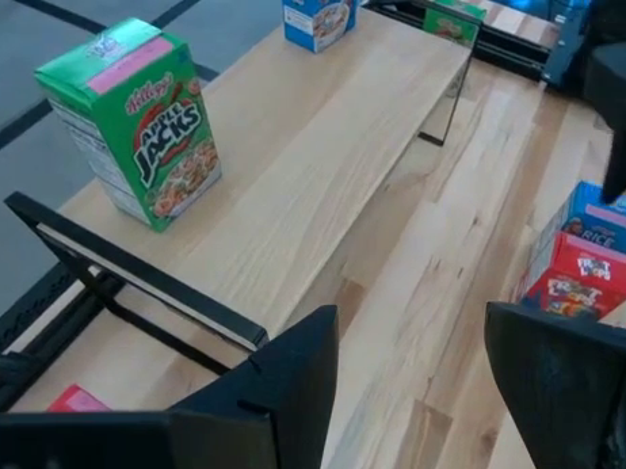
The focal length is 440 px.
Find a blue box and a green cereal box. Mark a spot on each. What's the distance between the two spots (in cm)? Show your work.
Blue box: at (317, 19), depth ≈ 43.0 cm
Green cereal box: at (121, 87), depth ≈ 23.3 cm
Offset across the image ≈ 16.1 cm
Depth offset = 43.0 - 23.3 = 19.7 cm
Total distance = √(offset across the image² + depth offset²) = √(16.1² + 19.7²) = 25.4 cm
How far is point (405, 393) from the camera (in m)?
0.430
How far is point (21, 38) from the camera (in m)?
1.865
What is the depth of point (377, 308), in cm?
47.7
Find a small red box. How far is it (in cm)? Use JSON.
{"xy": [576, 282], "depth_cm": 38.6}
